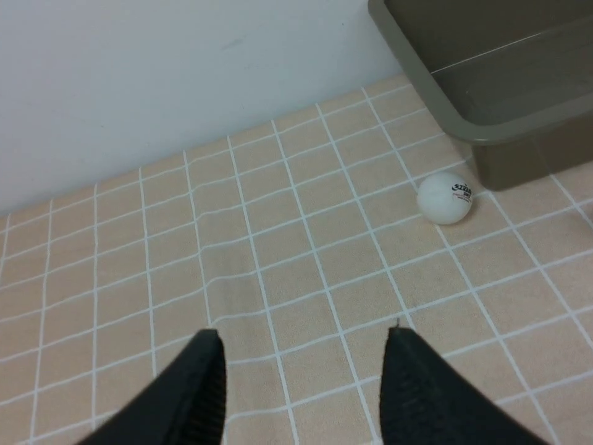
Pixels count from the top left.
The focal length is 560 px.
Prompt: Please estimate how far the point at (295, 156) lies from the point at (285, 369). Use millimeters.
Response: Approx. 214 mm.

Prompt: distance camera the point at (295, 156)
Use millimeters.
Response: Approx. 519 mm.

Prompt: Can you tell how much farther the camera is from the point at (20, 84) than from the point at (273, 392)? Use millimeters.
Response: Approx. 119 mm.

Prompt: What's the camera depth reading for the point at (448, 359)? Use millimeters.
Response: Approx. 357 mm.

